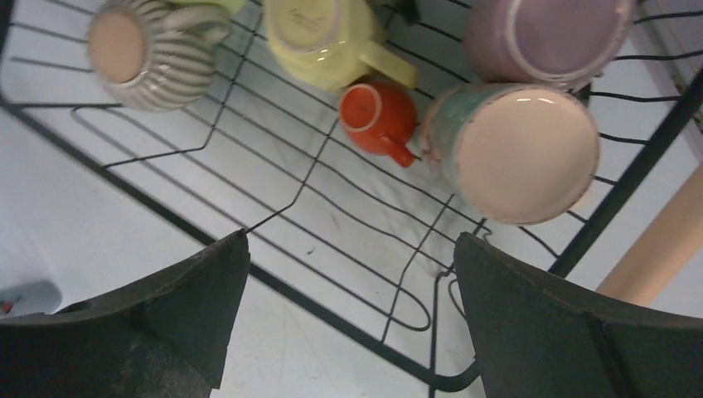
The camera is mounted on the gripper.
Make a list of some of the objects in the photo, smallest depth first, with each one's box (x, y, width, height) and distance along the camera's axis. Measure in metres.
1. wooden rod: [596, 165, 107, 141], 0.155 m
2. teal white mug: [419, 84, 180, 141], 0.187 m
3. pink mug: [464, 0, 171, 90], 0.220 m
4. yellow mug: [264, 0, 154, 91], 0.237 m
5. red mug: [339, 82, 78, 85], 0.281 m
6. striped gray mug: [88, 0, 142, 111], 0.297 m

